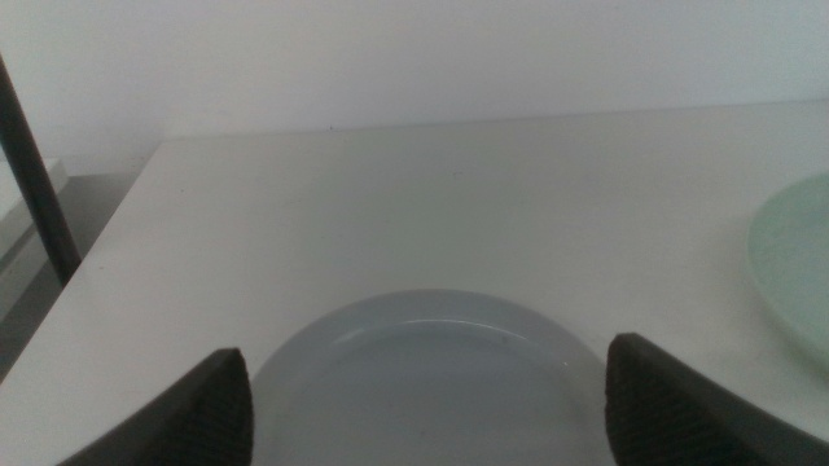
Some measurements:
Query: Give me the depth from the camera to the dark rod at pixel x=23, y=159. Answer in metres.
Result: 0.389 metres
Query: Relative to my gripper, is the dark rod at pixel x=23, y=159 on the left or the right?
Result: Left
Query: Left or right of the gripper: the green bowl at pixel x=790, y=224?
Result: Right
